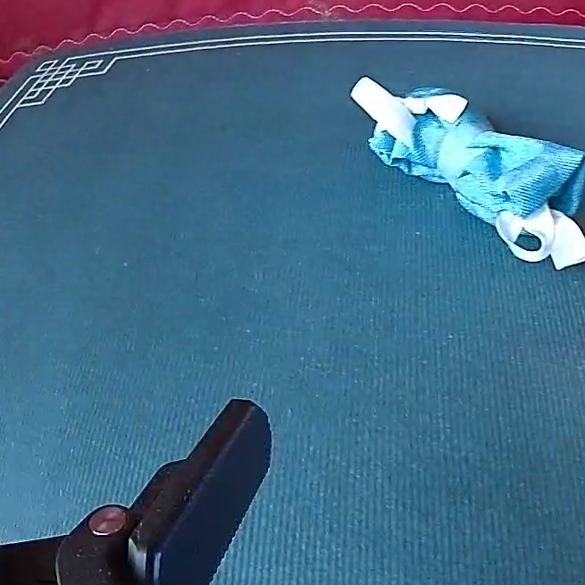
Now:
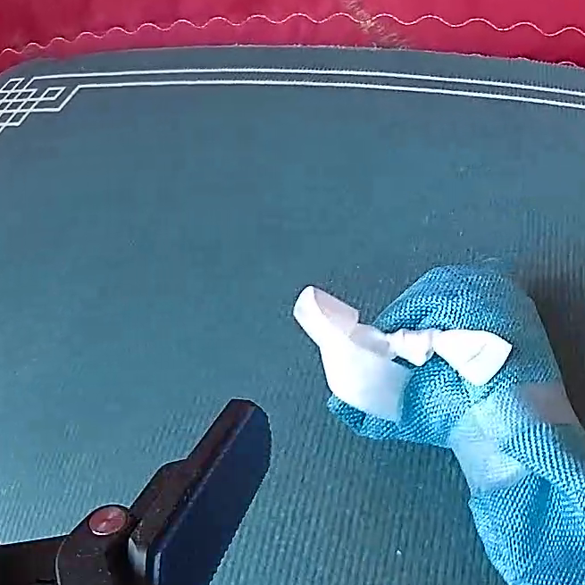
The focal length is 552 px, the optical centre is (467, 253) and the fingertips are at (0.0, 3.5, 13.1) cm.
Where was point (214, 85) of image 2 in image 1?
[227, 48]
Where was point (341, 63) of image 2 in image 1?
[316, 29]
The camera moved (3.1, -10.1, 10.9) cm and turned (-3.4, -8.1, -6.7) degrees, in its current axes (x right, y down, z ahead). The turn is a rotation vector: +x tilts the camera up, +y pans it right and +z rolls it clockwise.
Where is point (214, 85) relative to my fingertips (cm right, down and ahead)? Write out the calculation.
In image 1: (227, 48)
Lens distortion: significant, but it mostly cancels in the depth
Without the rotation = (227, 48) rotated by (3.4, 8.1, 6.7) degrees = (336, -1)
Disparity in x = 336 − 214 = 122 px
Pixels from centre = 336 − 467 = -131 px
Depth = (focal length × move right − pixels from centre × move ahead) ÷ disparity = (552 × 3.1 − (-131) × 10.9) ÷ 122 = (1711.2 − (-1427.9)) ÷ 122 = 3139.1 ÷ 122 = 25.7 cm
Right of the camera ≈ -13.2 cm
Down from the camera ≈ -8.8 cm
Offset = (right, down, depth) − fingertips = (-13.2, -8.8, 25.7) − (0.0, 3.5, 13.1) = (-13.2, -12.3, 12.6) cm
If I closed now, would that point be between the fingertips? no
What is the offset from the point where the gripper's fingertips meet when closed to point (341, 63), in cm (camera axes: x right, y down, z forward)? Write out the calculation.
In image 1: (316, 29)
Lens distortion: too large to triangulate
Depth by eye ≈ 27.2 cm
Right of the camera ≈ -6.6 cm
Down from the camera ≈ -10.0 cm
Offset = (right, down, depth) − fingertips = (-6.6, -10.0, 27.2) − (0.0, 3.5, 13.1) = (-6.6, -13.5, 14.1) cm
If I closed now, would that point be between the fingertips? no
